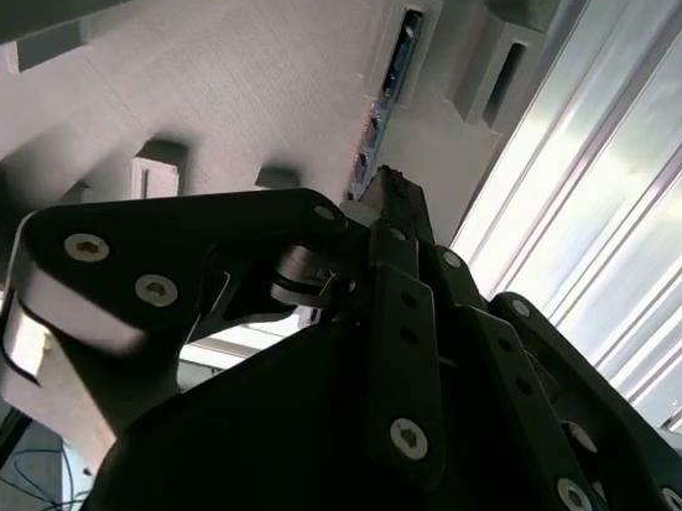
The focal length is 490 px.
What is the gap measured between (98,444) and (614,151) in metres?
0.211

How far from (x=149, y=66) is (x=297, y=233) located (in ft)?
0.381

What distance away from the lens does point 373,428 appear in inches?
2.59

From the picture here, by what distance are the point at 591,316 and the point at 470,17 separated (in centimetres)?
16.9

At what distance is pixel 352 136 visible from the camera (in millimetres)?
196

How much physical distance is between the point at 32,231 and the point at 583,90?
0.627 ft

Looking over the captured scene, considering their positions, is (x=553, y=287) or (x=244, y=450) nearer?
(x=244, y=450)

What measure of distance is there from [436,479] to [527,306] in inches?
2.92

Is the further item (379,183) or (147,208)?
(379,183)

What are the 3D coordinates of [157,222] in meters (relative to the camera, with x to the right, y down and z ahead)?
(-0.033, -0.006, 0.090)

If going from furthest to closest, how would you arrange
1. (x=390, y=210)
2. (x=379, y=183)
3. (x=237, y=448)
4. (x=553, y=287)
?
1. (x=553, y=287)
2. (x=379, y=183)
3. (x=390, y=210)
4. (x=237, y=448)

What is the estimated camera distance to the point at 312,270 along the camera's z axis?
112mm

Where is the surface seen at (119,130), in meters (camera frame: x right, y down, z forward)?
(-0.088, -0.050, 0.196)

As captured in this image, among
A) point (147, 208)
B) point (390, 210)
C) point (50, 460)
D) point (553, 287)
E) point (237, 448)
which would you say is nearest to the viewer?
point (237, 448)

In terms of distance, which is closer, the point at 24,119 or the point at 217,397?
the point at 217,397

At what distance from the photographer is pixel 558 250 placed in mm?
232

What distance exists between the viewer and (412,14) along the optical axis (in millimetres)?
148

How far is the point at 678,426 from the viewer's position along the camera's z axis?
309 mm

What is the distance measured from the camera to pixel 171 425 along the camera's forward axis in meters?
0.063

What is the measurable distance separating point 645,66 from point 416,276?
0.144 metres

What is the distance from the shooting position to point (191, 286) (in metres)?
0.081

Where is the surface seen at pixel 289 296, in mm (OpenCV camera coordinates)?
(-12, 9, 113)

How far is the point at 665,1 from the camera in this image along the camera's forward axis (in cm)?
16.7
